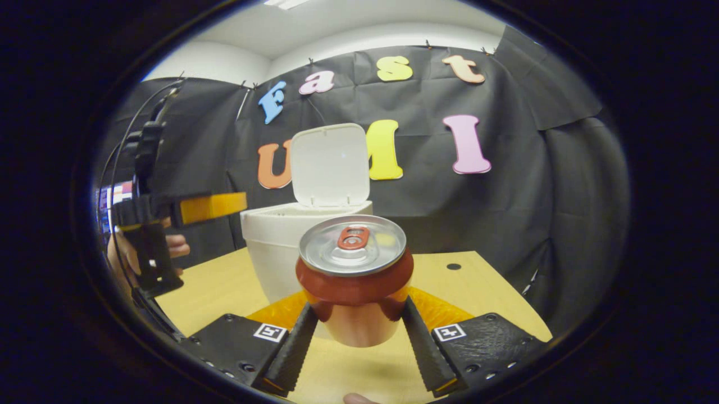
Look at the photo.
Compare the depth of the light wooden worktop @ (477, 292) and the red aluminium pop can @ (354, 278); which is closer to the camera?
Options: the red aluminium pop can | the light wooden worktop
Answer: the red aluminium pop can
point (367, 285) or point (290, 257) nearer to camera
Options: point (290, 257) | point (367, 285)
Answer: point (367, 285)
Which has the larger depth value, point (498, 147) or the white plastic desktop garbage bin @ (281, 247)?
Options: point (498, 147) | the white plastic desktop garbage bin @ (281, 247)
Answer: point (498, 147)
